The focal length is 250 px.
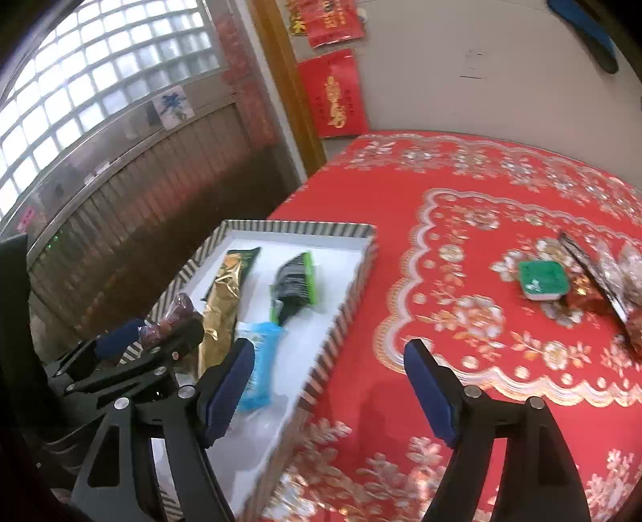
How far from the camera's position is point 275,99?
54.2cm

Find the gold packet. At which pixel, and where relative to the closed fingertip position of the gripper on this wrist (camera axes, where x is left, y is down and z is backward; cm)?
(224, 317), offset (10.2, 0.4, -9.7)

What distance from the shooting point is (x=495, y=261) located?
22.0cm

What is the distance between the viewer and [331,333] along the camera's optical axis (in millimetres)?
179

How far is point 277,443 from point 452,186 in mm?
384

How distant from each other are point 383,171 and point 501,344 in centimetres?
34.2

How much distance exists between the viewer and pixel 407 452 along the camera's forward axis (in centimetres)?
13.5

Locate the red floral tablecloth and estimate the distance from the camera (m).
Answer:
[461,193], 0.310 m

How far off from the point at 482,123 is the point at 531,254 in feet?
1.45

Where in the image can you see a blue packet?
[259, 361]

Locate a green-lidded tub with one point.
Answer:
(543, 279)

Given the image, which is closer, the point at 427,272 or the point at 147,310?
the point at 427,272

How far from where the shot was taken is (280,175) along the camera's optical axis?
67.6 cm

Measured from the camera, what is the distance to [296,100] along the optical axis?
57.3cm

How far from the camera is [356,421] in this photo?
0.525 feet

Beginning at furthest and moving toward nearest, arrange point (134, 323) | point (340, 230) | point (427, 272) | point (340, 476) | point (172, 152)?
point (172, 152)
point (340, 230)
point (427, 272)
point (134, 323)
point (340, 476)

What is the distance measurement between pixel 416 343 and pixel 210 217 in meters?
0.54

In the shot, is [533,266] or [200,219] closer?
[533,266]

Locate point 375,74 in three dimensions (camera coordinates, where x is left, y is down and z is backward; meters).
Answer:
(-0.124, -0.518, -0.468)

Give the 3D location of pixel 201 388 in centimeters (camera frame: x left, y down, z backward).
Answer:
(4.5, 4.0, -7.3)

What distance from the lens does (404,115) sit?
0.53m
